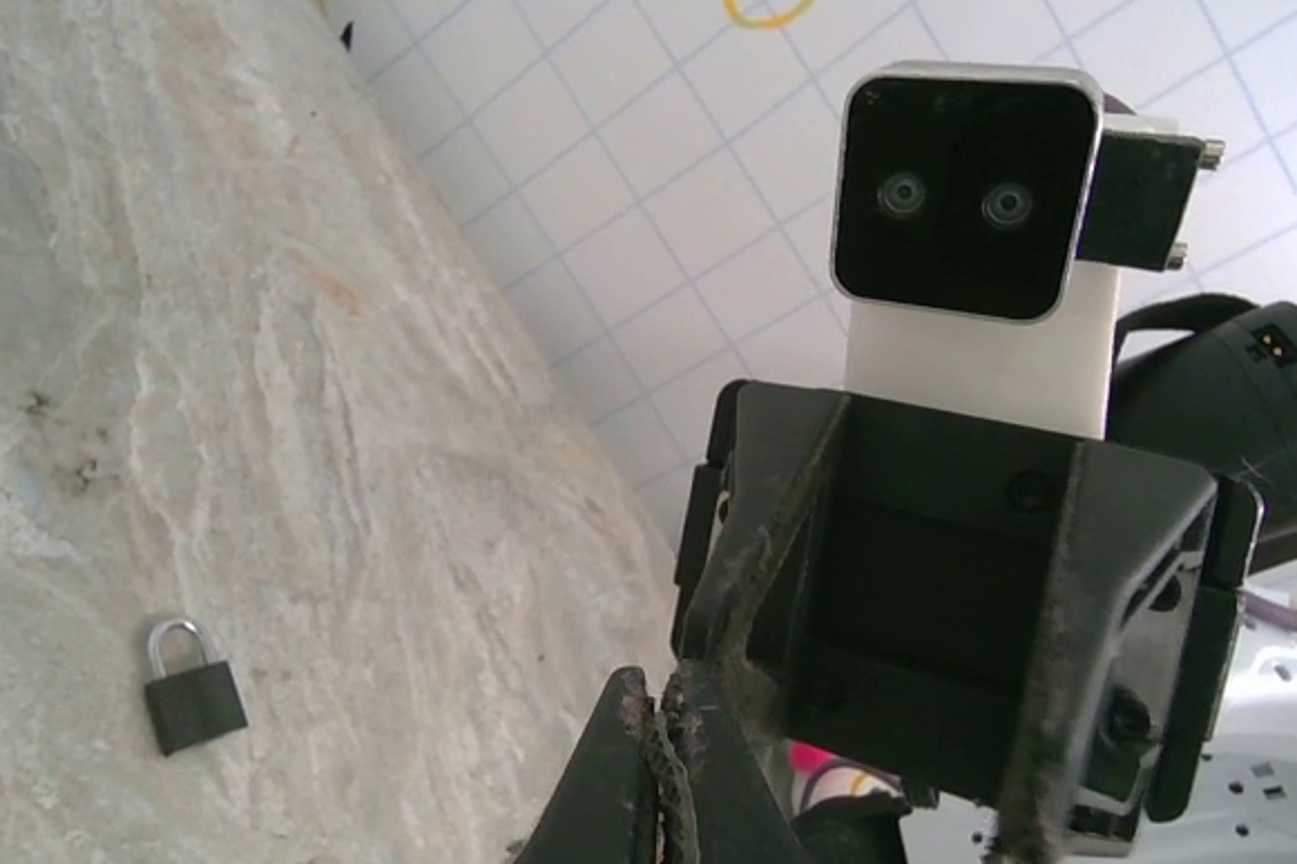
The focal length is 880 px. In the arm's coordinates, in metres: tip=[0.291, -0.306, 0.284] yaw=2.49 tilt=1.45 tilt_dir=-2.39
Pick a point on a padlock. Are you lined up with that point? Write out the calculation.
Padlock: at (193, 684)
Spot straight below the gripper: below the image
Gap right in the image: about 0.055 m
Gap up in the image: about 0.137 m
Image right, in the arm's axes = (cos(yaw), sin(yaw)) = (cos(2.49), sin(2.49)) = (-0.795, 0.606)
Image up, in the arm's axes = (-sin(yaw), cos(yaw)) = (-0.606, -0.795)
Move = gap right * image right + gap up * image up = 0.055 * (-0.795, 0.606) + 0.137 * (-0.606, -0.795) = (-0.127, -0.076) m
Target = tip + move = (0.291, -0.306) + (-0.127, -0.076) = (0.164, -0.382) m
Length of the move = sqrt((-0.127)^2 + (-0.076)^2) = 0.148 m
Lined up (within 0.02 m)? 0.148 >= 0.02, so no
